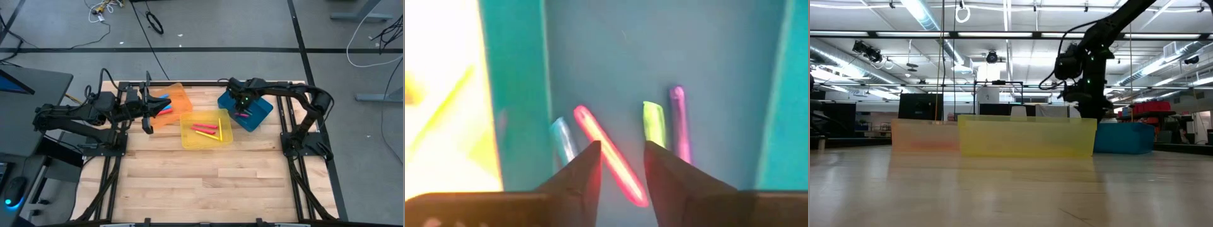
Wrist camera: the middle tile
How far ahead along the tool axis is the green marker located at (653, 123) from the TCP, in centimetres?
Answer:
4.0 cm
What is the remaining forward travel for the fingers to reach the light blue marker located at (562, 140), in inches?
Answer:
1.5 in
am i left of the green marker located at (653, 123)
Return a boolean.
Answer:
True
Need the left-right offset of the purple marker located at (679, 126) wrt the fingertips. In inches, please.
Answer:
Right: 1.7 in
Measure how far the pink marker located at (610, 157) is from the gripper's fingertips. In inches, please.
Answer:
1.9 in
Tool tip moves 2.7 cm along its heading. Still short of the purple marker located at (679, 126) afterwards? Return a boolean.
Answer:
True
